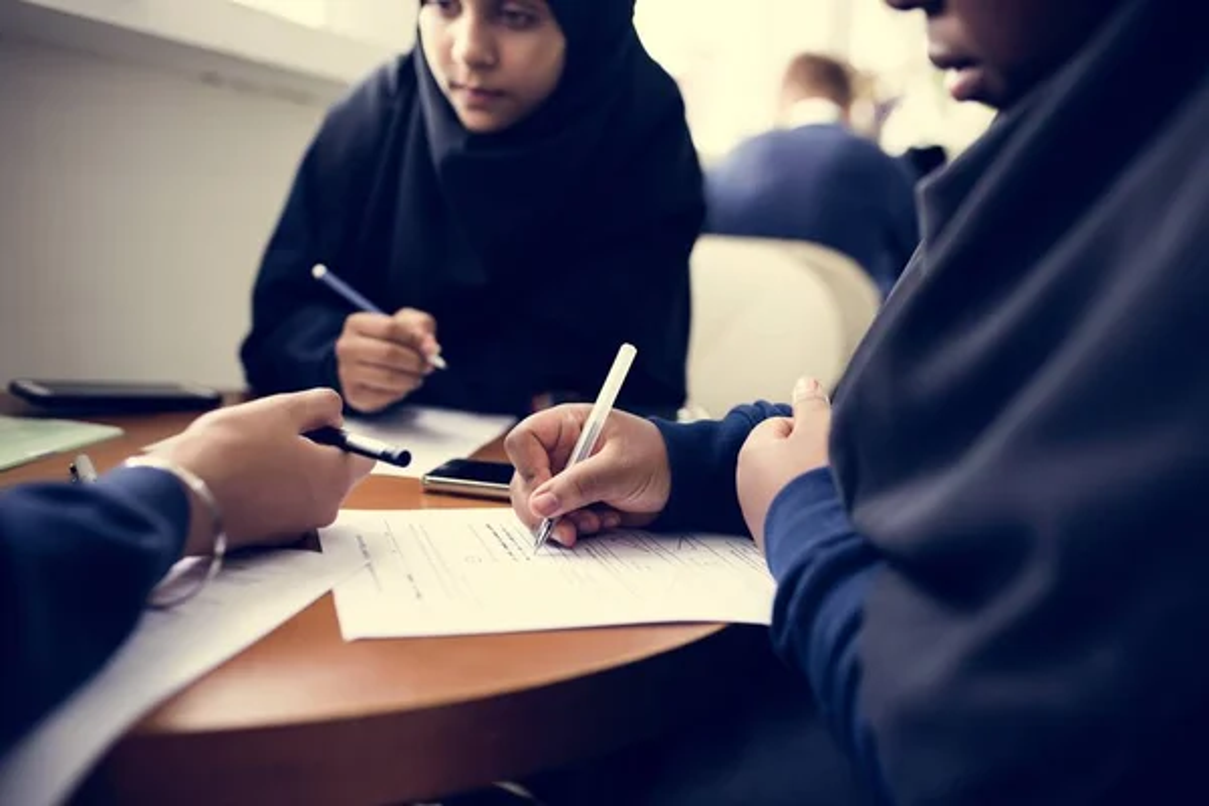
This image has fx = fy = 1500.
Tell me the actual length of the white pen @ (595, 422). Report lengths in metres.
0.151 metres
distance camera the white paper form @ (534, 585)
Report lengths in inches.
34.0 inches
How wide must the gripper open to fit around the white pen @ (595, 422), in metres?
0.010 metres
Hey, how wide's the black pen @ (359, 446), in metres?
0.012 metres
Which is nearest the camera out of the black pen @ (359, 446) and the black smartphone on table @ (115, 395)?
The black pen
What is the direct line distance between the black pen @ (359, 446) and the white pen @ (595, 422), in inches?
6.2 inches
